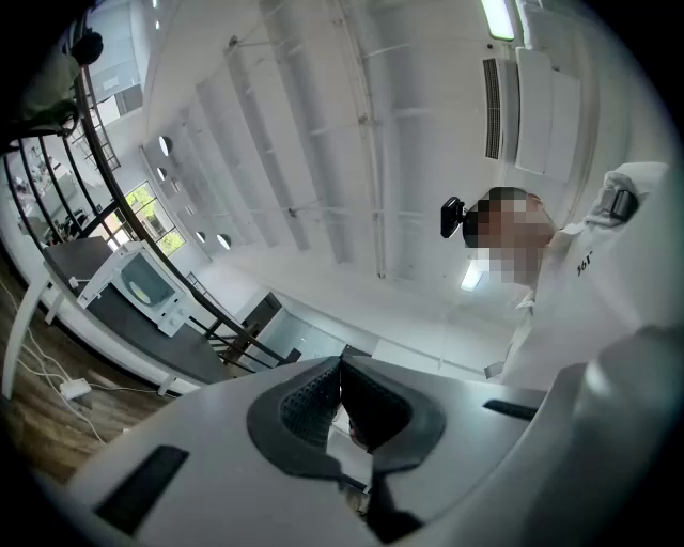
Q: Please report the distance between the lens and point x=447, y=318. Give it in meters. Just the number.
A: 2.622
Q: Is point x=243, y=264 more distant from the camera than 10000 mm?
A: no
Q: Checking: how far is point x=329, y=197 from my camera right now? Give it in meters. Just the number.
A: 3.134
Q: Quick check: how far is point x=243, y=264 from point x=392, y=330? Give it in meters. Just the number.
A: 5.393
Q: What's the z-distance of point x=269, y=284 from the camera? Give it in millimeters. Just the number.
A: 4374
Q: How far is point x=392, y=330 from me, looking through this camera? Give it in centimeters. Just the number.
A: 277.1
